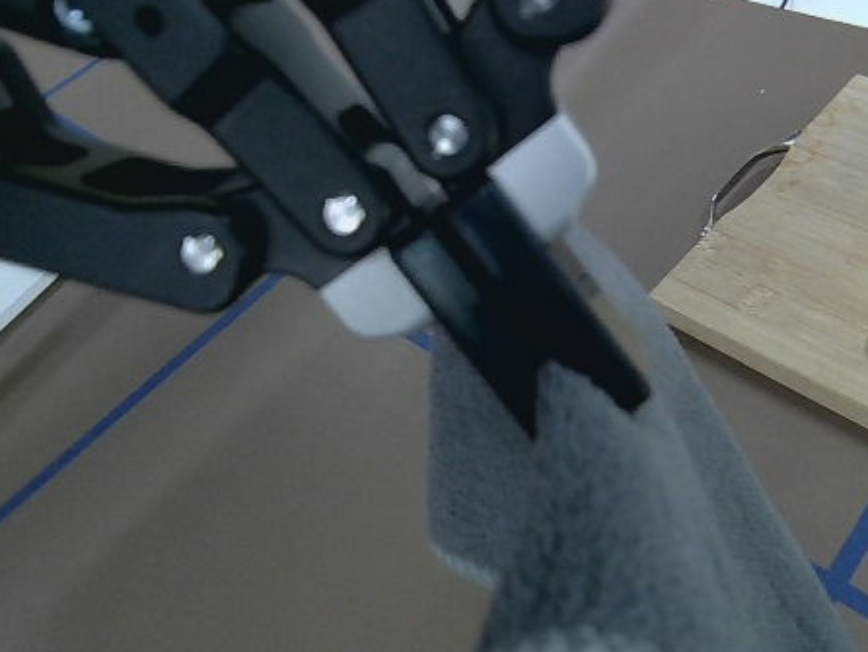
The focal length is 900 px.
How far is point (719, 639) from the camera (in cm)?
10.5
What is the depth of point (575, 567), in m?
0.110
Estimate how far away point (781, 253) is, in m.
0.522
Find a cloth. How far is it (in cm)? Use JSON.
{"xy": [637, 596], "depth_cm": 10.6}
